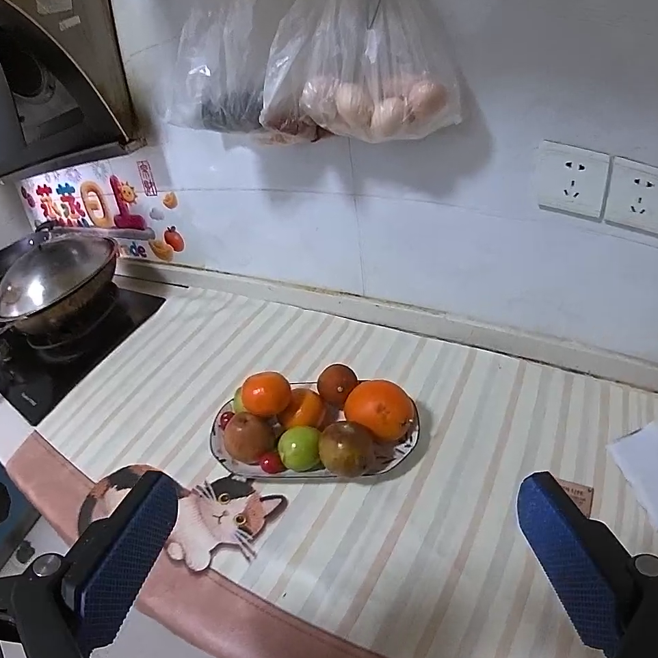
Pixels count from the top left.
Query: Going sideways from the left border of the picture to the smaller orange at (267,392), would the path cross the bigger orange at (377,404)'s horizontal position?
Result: No.
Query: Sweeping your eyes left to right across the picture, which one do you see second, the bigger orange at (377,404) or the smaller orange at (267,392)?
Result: The bigger orange.
